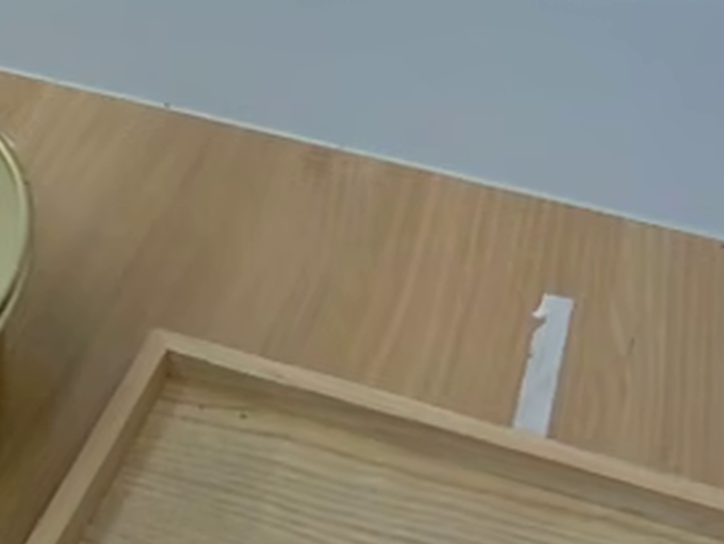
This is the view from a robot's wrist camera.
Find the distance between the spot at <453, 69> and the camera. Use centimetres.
Maybe 42.7cm.
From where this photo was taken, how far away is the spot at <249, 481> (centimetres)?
31.9cm from the camera.
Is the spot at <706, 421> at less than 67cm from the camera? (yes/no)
Yes
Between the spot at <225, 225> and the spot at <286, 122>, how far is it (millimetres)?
The distance is about 68mm.
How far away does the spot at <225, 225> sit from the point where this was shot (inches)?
Around 16.5in.
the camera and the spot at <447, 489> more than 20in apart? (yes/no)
No
